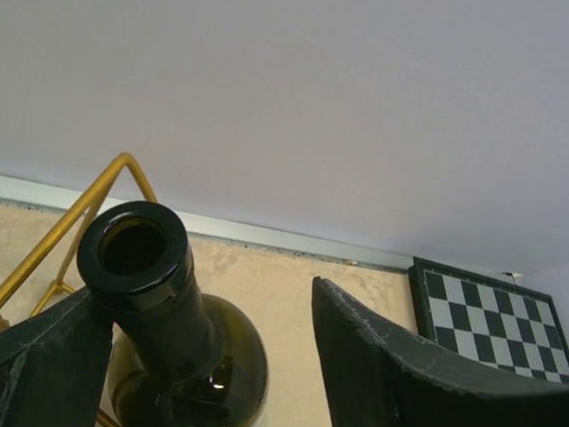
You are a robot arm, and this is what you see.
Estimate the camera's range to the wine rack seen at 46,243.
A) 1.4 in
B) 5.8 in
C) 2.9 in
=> B)
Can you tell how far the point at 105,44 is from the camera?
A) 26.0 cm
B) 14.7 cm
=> A)
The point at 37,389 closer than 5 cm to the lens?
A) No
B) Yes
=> A)
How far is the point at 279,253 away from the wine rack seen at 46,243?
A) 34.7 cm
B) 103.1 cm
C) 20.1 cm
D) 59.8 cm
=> A)
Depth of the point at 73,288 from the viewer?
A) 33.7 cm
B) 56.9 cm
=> A)
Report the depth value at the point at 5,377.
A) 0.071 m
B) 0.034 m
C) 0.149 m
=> A)
